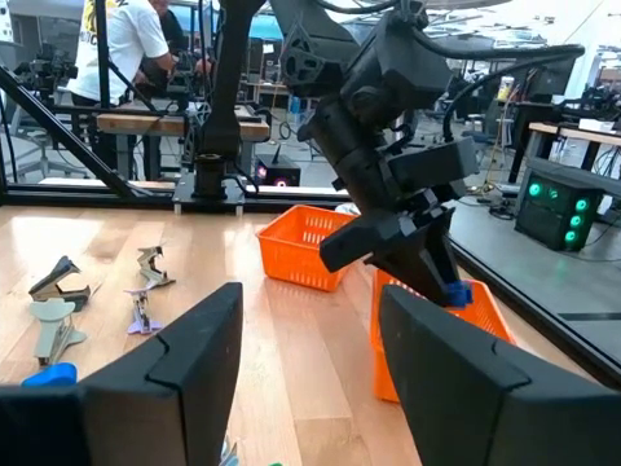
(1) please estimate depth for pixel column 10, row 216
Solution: approximately 0.627 meters
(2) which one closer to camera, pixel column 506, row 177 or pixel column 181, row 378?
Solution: pixel column 181, row 378
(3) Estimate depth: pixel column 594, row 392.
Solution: approximately 0.058 meters
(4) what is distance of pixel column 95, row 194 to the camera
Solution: approximately 0.707 meters
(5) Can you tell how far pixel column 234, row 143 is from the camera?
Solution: approximately 0.704 meters
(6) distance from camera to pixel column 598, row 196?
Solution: approximately 3.029 meters
